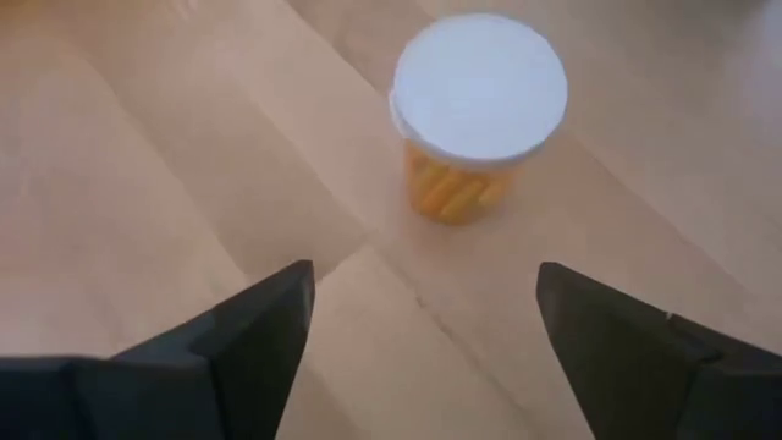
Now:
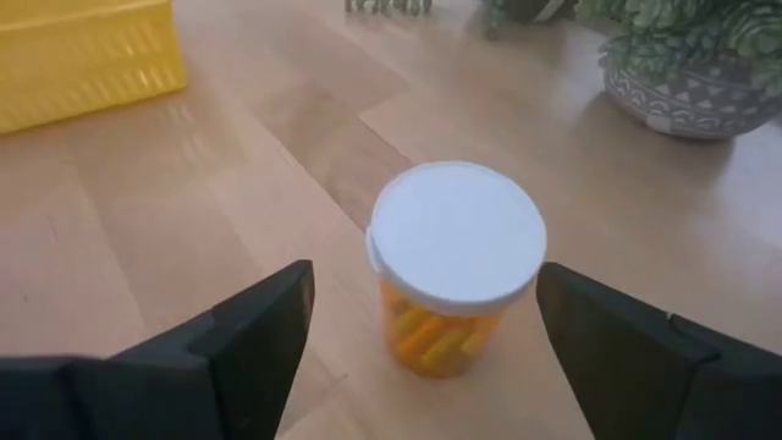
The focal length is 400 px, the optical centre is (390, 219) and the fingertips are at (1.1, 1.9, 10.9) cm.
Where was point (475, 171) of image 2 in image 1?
[502, 26]
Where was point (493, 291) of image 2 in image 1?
[510, 148]
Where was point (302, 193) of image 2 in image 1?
[315, 56]
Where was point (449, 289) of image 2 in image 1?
[467, 147]
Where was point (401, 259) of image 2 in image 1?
[423, 120]
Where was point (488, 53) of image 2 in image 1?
out of view
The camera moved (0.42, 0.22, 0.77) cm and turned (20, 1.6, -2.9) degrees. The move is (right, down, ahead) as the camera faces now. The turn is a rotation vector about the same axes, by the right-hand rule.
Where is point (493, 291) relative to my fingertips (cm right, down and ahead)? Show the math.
Match in image 1: (510, 148)
Lens distortion: small
Corrected for the turn = (510, 148) rotated by (-20, -1.6, 2.9) degrees = (498, 295)
Parallax in x = 498 - 493 = 5 px, too small to triangulate
Estimated depth ≈ 9.1 cm
Right of the camera = (x - centre x) × depth / focal length = (493 - 390) × 9.1 / 400 = 2.3 cm
Down from the camera = (y - centre y) × depth / focal length = (291 - 219) × 9.1 / 400 = 1.6 cm
Offset = (right, down, depth) - fingertips = (2.3, 1.6, 9.1) - (1.1, 1.9, 10.9) = (1.2, -0.3, -1.8) cm
Between the fingers? yes
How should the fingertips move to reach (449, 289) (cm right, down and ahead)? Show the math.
Match in image 1: (467, 147)
Lens distortion: small, but there's too little parallax to triangulate reliably
Estimated depth ≈ 9.1 cm
Right of the camera = (x - centre x) × depth / focal length = (449 - 390) × 9.1 / 400 = 1.3 cm
Down from the camera = (y - centre y) × depth / focal length = (289 - 219) × 9.1 / 400 = 1.6 cm
Offset = (right, down, depth) - fingertips = (1.3, 1.6, 9.1) - (1.1, 1.9, 10.9) = (0.2, -0.3, -1.8) cm
Between the fingers? yes
